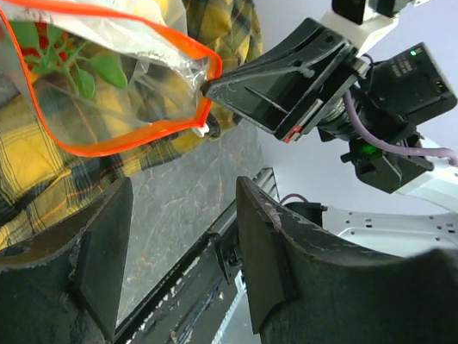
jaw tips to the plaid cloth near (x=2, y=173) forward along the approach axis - 5 centimeters
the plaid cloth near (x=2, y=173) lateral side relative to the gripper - left
